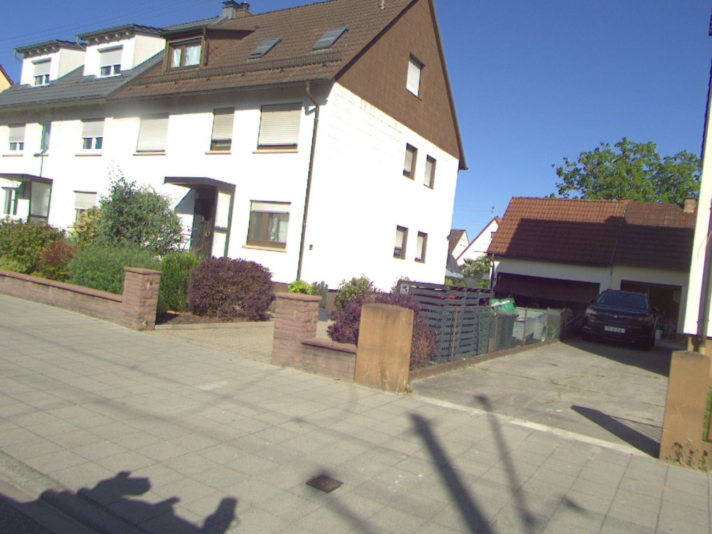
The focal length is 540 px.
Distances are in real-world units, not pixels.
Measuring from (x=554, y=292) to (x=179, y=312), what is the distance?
1732 cm

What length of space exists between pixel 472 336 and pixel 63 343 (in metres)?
6.17

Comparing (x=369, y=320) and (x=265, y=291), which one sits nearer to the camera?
(x=369, y=320)

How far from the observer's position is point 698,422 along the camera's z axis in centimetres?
472

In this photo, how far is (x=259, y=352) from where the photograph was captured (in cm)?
841

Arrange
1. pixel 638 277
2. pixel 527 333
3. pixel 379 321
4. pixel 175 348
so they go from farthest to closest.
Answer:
pixel 638 277, pixel 527 333, pixel 175 348, pixel 379 321

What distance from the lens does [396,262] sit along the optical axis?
18.3 m

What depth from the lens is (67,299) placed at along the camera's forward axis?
33.5 feet

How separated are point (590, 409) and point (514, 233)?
63.4 feet

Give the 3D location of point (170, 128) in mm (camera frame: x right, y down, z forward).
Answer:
(-6090, -4364, 18122)

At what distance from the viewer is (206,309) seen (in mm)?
11181

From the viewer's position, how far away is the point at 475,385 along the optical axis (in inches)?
290

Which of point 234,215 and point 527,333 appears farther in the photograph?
point 234,215

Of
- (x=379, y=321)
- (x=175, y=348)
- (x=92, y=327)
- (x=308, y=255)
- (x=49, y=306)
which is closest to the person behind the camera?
(x=379, y=321)

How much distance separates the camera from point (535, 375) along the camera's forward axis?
28.8ft

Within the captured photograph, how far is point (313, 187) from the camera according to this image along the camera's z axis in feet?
48.5

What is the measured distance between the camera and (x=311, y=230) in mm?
14724

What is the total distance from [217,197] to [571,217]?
1665cm

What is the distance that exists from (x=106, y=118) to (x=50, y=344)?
1515 centimetres

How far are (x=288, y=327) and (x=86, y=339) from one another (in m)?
2.96

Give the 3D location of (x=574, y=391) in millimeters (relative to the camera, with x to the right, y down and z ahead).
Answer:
(3201, 1747, 7788)

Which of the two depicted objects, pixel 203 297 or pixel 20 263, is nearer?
pixel 203 297

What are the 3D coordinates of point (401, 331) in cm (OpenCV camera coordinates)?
(54, 73, 633)
